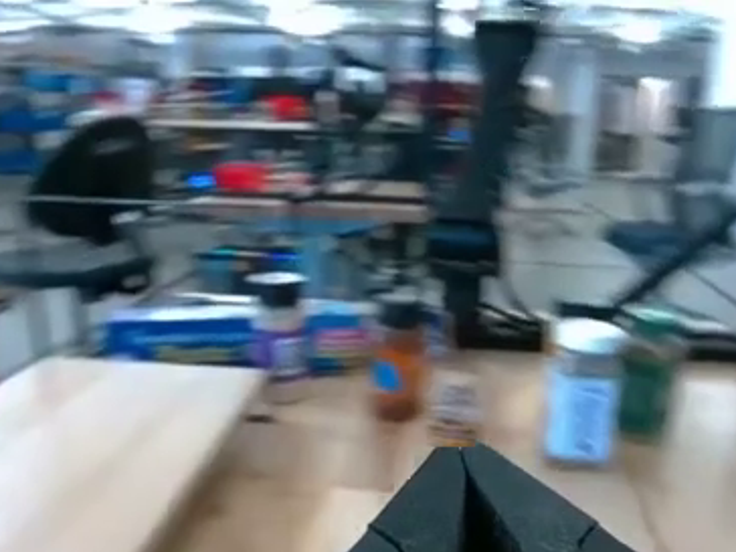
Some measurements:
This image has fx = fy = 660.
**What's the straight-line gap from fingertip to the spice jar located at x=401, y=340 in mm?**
442

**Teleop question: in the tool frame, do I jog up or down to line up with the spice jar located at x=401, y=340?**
down

